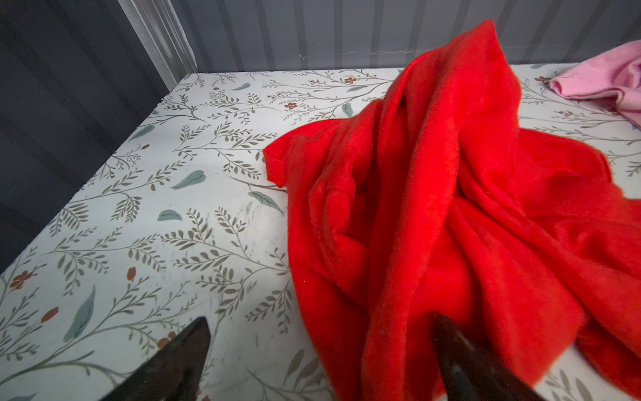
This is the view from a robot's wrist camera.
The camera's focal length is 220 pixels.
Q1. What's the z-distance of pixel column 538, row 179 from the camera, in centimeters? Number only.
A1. 13.3

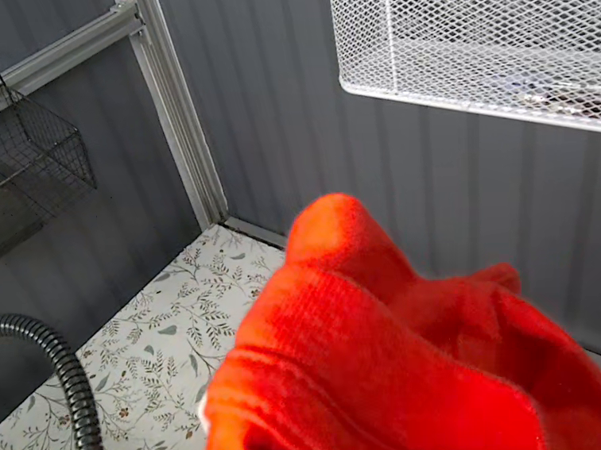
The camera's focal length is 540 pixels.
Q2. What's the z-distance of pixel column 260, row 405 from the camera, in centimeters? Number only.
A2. 8.4

